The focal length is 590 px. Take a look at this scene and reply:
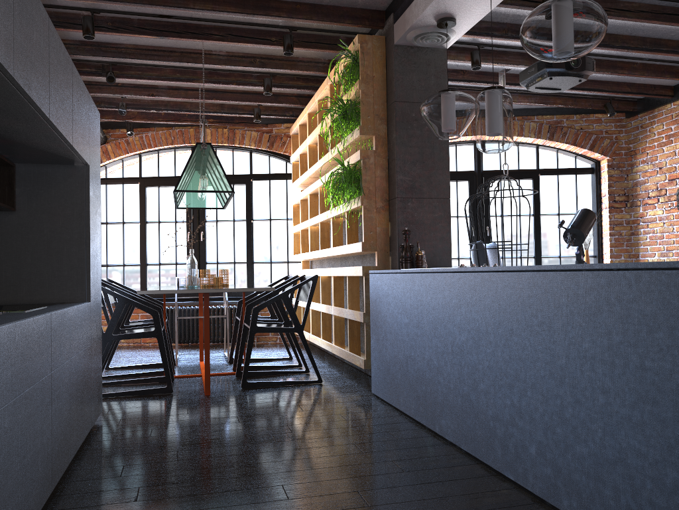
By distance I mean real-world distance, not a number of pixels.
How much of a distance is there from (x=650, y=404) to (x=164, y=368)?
3312 mm

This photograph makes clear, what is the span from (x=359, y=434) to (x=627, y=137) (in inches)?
220

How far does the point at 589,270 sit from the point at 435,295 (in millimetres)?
1165

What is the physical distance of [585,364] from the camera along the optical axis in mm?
1849

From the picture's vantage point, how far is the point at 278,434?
3.04 metres

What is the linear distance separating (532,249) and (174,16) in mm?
41590

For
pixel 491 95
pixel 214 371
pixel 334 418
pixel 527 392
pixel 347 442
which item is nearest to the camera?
pixel 527 392

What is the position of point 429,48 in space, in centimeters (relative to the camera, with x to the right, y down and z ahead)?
(64, -149, 417)

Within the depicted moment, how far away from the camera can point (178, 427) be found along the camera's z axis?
3207 mm

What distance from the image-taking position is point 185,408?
3.69 meters

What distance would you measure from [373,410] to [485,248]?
2.35 meters

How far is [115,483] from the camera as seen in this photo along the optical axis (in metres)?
2.36

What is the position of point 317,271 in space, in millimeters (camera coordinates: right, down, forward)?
(-203, 117, 5546)

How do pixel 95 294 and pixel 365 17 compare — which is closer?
pixel 95 294

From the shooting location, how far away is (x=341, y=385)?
4339 millimetres

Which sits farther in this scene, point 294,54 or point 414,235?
point 294,54

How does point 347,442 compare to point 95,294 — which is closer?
point 347,442

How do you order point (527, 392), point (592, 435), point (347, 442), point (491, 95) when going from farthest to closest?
point (491, 95)
point (347, 442)
point (527, 392)
point (592, 435)

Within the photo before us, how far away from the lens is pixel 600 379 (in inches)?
70.2

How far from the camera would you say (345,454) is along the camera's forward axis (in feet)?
8.80

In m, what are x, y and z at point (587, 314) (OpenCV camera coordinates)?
(0.77, 0.17, 1.84)

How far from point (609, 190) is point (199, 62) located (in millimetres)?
4823

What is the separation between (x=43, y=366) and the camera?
2049 millimetres
